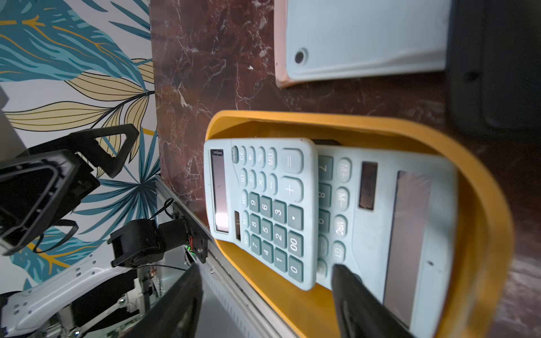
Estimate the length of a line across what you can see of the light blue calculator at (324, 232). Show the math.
True span ≈ 22.4 cm
Opposite edges: (208, 217), (453, 249)
Span in pixels = √((453 − 208)² + (249 − 217)²) = 247 px
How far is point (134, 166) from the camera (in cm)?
65.5
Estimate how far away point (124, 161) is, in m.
0.255
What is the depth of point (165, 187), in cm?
63.8
